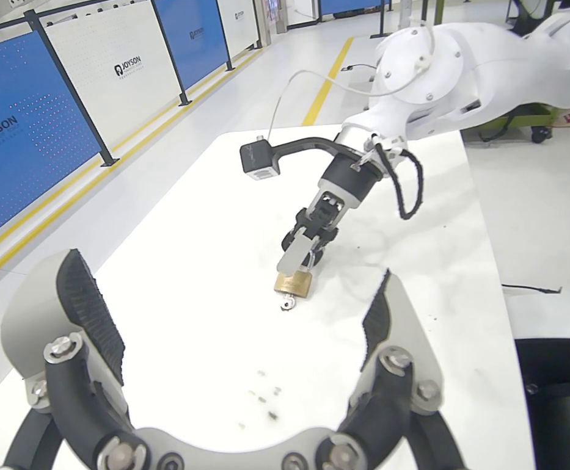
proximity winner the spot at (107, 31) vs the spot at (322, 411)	the spot at (322, 411)
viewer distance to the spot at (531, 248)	1.29 metres
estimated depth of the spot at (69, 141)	2.08 metres
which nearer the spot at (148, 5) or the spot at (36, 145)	the spot at (36, 145)
